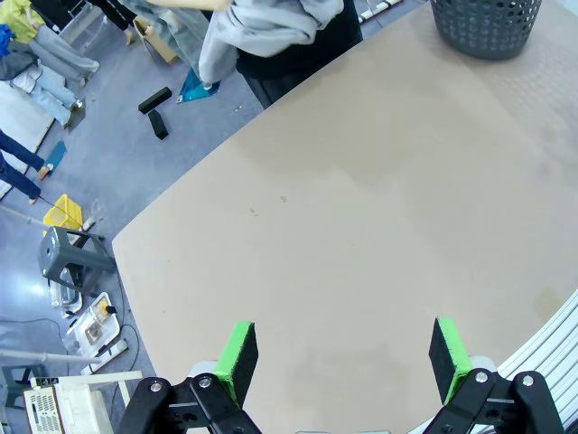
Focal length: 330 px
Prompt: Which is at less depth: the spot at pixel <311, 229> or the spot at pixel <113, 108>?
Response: spot at pixel <311, 229>

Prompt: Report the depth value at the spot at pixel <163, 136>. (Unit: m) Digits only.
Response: 1.963

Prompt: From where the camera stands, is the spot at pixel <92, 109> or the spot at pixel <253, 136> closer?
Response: spot at pixel <253, 136>

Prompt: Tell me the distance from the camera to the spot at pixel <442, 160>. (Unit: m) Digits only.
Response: 0.459

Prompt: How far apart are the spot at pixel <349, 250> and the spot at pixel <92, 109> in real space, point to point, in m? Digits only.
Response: 2.994

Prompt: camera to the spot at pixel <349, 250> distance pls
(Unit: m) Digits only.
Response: 0.472

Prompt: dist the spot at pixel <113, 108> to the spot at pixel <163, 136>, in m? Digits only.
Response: 0.874

